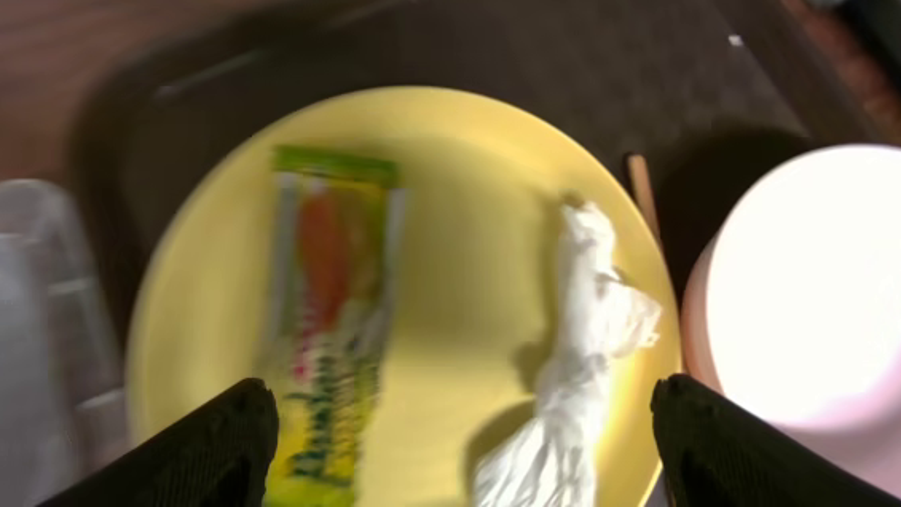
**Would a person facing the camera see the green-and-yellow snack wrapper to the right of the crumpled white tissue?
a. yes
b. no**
a. yes

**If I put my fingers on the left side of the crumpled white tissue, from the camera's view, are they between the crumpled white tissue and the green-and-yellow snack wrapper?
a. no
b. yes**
b. yes

